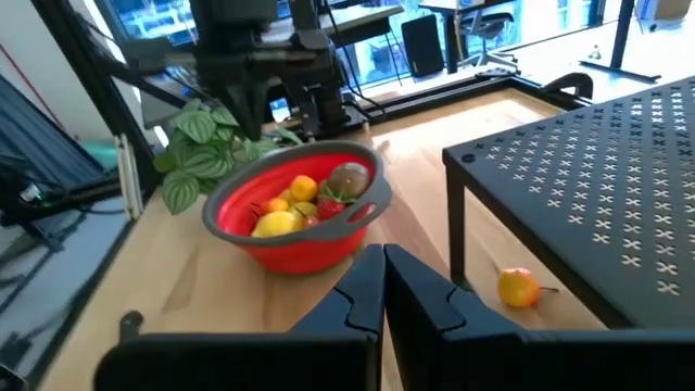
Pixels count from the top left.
true width of the kiwi at (x=349, y=180):
4.5 cm
which nearer the leafy plant or the kiwi at (x=349, y=180):
the kiwi
range to the orange fruit at (x=305, y=186):
41.9 cm
